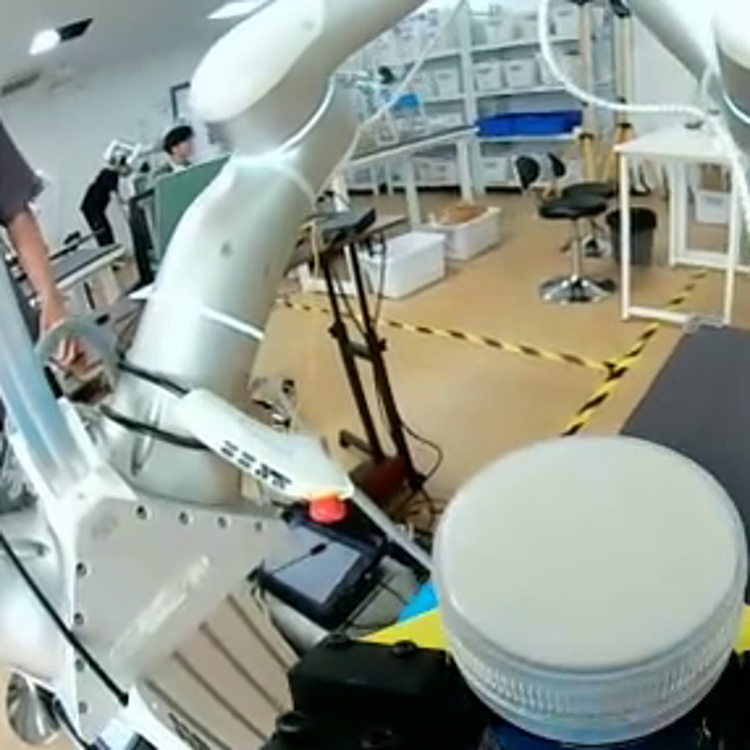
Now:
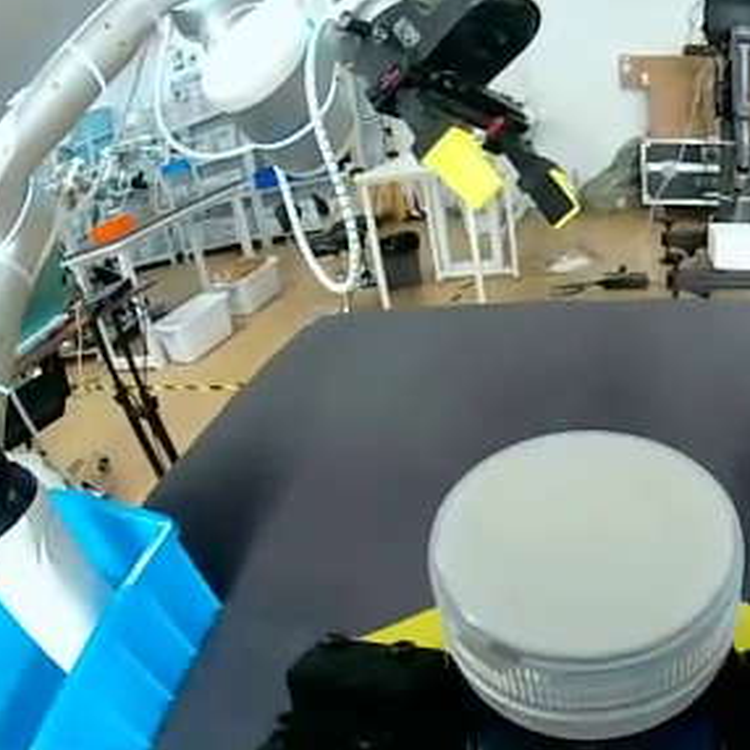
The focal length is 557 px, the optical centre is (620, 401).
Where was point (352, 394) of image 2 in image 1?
out of view
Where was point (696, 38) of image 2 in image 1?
out of view
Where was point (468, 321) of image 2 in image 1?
out of view
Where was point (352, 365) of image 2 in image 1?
out of view
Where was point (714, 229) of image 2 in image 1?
out of view
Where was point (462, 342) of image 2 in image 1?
out of view
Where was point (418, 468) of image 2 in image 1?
out of view
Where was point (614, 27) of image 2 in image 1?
out of view
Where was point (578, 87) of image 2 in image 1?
out of view
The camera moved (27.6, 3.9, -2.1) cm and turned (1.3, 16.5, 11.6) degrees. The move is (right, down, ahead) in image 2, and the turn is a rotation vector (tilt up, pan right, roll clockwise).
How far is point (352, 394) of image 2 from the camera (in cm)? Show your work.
Match in image 1: out of view, so can't triangulate
Depth by eye: about 46.1 cm
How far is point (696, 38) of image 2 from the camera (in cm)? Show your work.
Match in image 1: out of view, so can't triangulate
Depth by eye: about 342.7 cm
